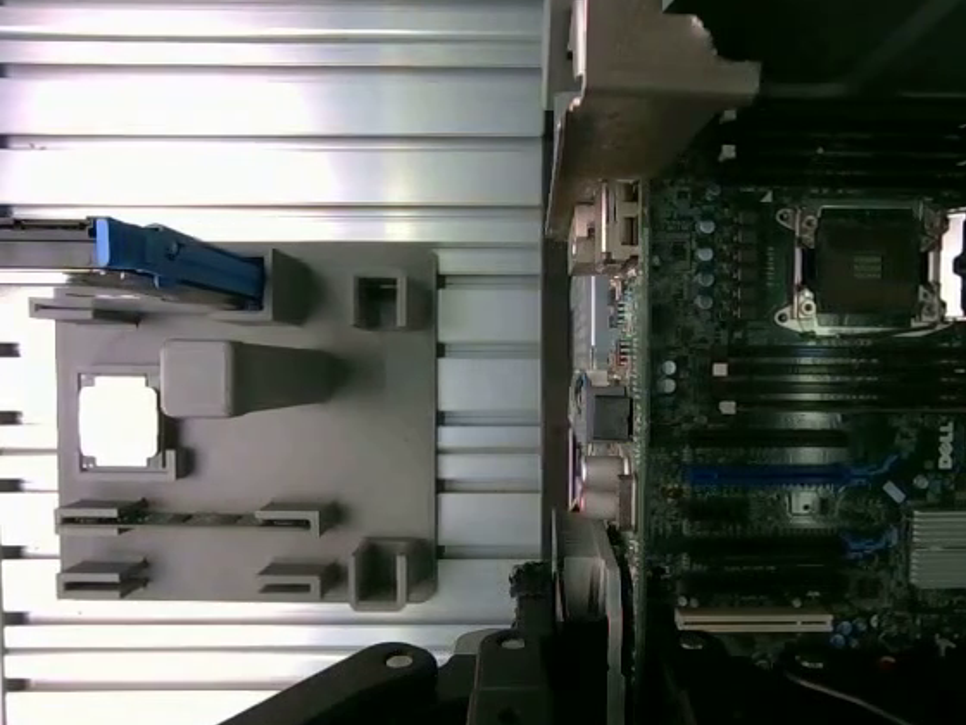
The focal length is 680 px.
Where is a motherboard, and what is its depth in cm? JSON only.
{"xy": [856, 344], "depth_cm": 37.9}
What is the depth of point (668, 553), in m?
0.385
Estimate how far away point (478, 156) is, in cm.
39.1
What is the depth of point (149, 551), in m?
0.393
